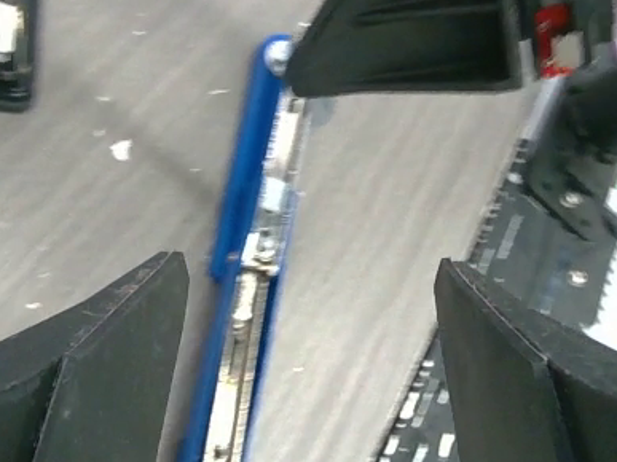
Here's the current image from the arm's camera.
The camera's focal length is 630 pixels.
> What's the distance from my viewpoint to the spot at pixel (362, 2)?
Close to 7.1 in.
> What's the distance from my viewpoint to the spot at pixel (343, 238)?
Close to 13.6 in.
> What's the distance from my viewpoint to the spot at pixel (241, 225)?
Close to 11.8 in.
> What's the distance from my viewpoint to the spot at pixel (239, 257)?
Close to 11.2 in.
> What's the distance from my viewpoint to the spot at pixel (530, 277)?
Close to 16.0 in.
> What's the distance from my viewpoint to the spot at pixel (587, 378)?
Close to 3.0 in.
